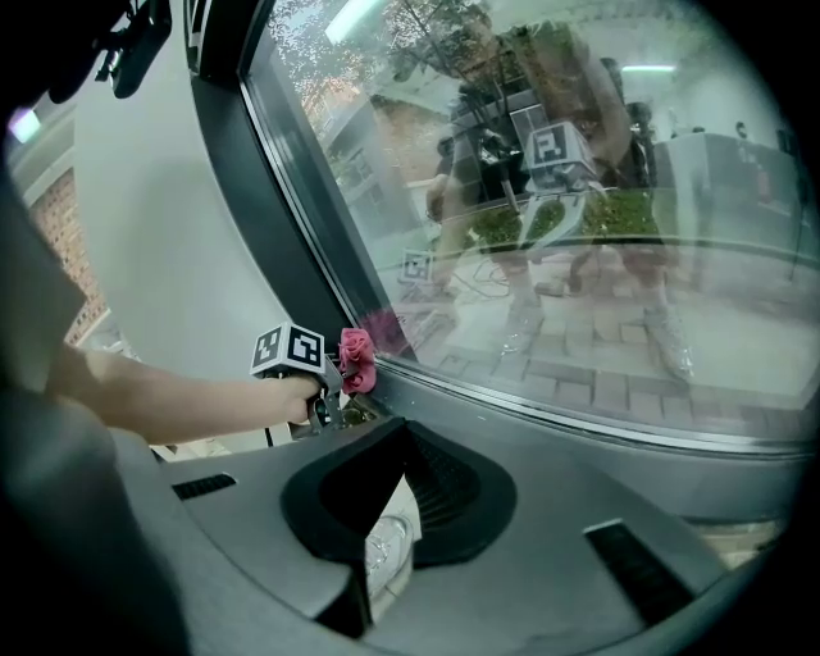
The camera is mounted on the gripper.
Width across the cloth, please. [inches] It's about 2.7 inches across.
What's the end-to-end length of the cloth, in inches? around 5.1 inches
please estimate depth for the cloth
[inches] Somewhere near 14.2 inches.
